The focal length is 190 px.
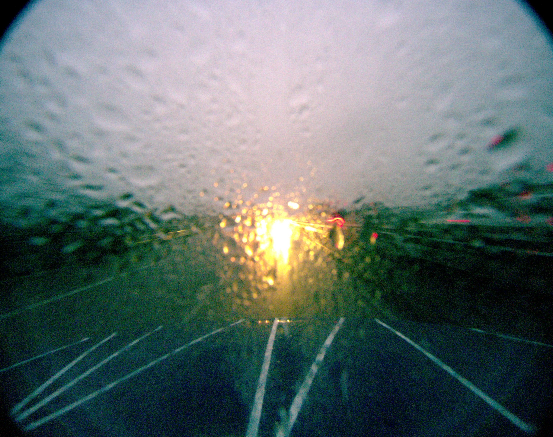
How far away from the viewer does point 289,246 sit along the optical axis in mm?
10967

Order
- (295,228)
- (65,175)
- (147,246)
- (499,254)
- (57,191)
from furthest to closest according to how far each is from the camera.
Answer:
(295,228) > (57,191) > (65,175) > (147,246) > (499,254)

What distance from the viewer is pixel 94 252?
364 inches

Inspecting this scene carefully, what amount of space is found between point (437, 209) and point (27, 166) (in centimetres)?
6066

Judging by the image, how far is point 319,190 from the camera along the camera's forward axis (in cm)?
298

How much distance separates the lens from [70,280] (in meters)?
5.98

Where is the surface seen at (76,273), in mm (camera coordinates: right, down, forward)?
(-7145, 1855, 6906)

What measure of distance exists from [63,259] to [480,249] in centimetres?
1376

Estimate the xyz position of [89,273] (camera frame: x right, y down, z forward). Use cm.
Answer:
(-650, 183, 670)

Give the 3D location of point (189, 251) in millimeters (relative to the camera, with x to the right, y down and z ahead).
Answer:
(-4960, 1766, 10999)

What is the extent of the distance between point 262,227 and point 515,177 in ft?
130

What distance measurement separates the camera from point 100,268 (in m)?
7.54

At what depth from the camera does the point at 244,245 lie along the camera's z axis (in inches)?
502

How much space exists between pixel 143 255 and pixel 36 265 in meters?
3.52

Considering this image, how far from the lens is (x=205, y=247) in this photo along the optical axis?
1227 centimetres

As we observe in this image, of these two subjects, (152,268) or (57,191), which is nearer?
(152,268)

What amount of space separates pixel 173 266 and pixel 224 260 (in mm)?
1867

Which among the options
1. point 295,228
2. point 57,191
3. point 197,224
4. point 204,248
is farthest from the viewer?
point 197,224

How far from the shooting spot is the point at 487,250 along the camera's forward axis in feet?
14.3

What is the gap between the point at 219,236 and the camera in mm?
20252

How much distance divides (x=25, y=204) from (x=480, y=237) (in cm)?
2653

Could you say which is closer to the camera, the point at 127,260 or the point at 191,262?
the point at 191,262

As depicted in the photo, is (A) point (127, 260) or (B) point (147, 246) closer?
(A) point (127, 260)
